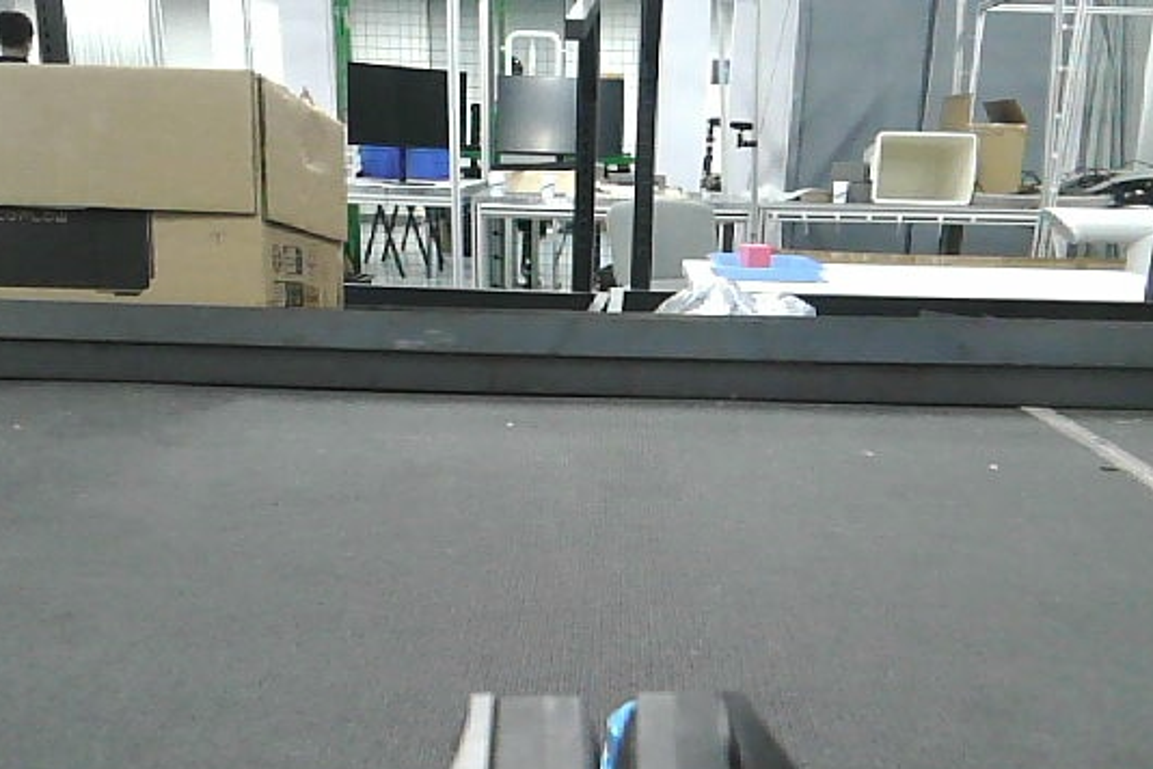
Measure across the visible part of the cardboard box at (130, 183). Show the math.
Real span ≈ 20.7 cm
Endpoints: (127, 298), (133, 69)
Apparent span = sqrt((133 - 127)^2 + (298 - 69)^2) = 229 px
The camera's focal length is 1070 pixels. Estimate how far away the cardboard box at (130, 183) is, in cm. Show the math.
Depth = focal length * real span / apparent span = 1070 * 20.7 / 229 = 96.7 cm
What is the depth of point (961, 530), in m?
0.676
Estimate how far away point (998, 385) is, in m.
1.006
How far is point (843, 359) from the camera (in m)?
0.998
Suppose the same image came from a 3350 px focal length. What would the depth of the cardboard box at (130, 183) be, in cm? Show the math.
Depth = focal length * real span / apparent span = 3350 * 20.7 / 229 = 302.8 cm
